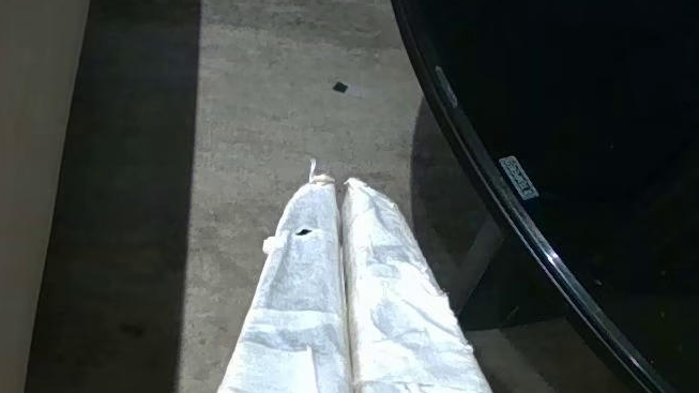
Query: Between the surface at 625,255 and the surface at 303,140, what's the distance in cm? Use a full sentence.
Result: The estimated distance from the surface at 303,140 to the surface at 625,255 is 59 cm.
Query: ok so the surface at 488,199 and the surface at 303,140, which one is further away from the camera in this shot
Use a full sentence.
Result: Between the surface at 488,199 and the surface at 303,140, the greater distance from the camera belongs to the surface at 303,140.
Query: How far is the surface at 421,166 to the surface at 249,132 in cm? Use a full sentence.
Result: The surface at 249,132 lies at a distance from the surface at 421,166 of about 23 cm.
